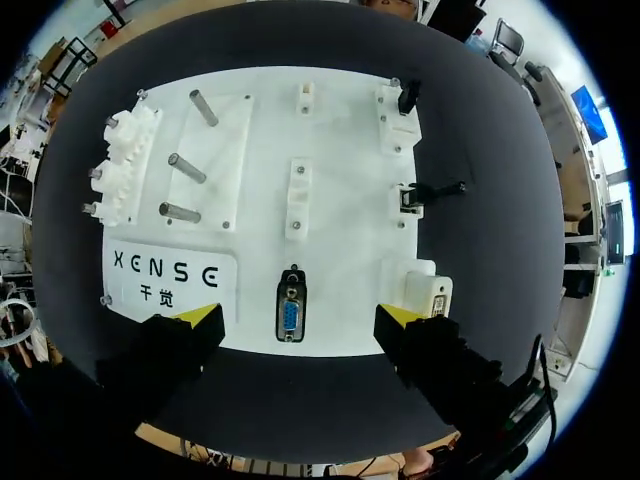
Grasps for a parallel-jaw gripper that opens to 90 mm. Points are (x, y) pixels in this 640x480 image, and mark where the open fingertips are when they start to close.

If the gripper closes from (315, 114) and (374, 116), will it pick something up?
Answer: No

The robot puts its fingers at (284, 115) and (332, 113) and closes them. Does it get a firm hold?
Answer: No

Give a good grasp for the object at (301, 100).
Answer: [[284, 100], [326, 100]]

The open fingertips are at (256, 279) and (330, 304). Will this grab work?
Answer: Yes

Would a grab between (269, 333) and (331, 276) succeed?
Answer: Yes

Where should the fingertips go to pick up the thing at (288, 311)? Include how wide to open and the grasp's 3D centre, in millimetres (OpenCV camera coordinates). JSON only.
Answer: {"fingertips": [[262, 297], [322, 303]], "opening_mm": 38, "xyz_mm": [-10, 43, 129]}

